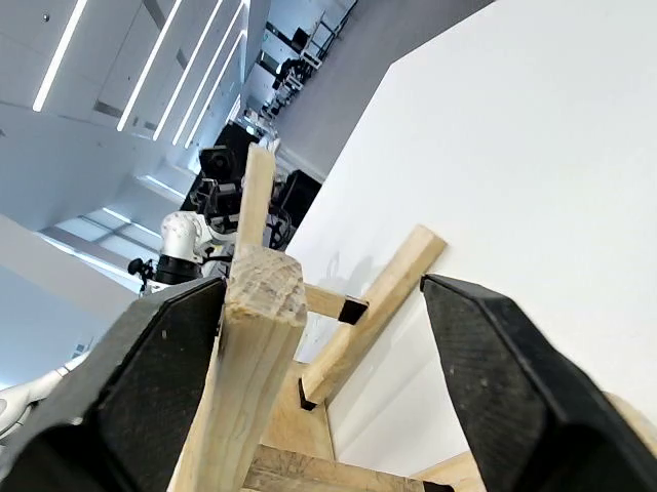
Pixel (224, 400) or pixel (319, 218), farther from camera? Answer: Pixel (319, 218)
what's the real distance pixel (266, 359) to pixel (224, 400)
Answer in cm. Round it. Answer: 2 cm
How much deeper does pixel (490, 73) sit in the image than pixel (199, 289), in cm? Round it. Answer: 30 cm
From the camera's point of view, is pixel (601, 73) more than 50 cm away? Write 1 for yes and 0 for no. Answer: 0
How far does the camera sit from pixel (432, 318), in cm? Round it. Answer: 9 cm
